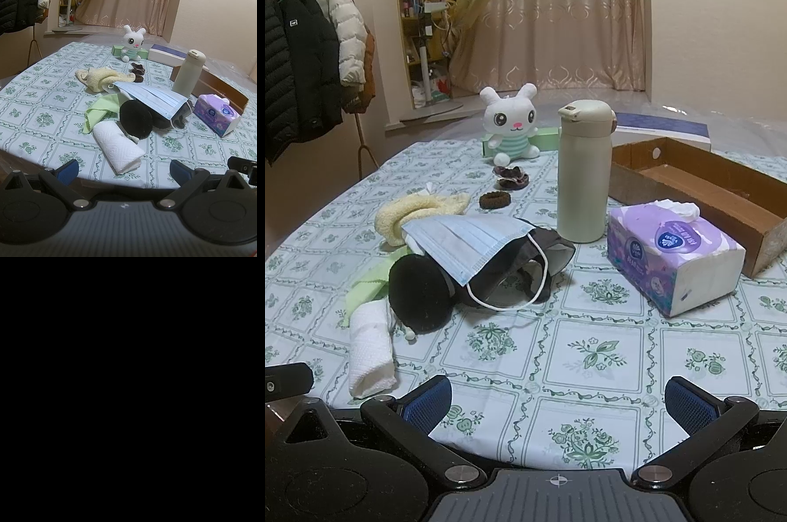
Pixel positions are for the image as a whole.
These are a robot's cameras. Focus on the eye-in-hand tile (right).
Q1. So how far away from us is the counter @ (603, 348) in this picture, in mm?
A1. About 293 millimeters

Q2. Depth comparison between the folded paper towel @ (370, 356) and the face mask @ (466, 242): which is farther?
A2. The face mask

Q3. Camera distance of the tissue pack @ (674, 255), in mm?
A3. About 282 millimeters

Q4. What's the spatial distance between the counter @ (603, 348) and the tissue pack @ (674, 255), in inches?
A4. About 4.1 inches

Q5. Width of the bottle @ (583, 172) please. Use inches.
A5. About 2.5 inches

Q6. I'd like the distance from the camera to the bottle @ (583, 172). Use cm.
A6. About 36.8 centimeters

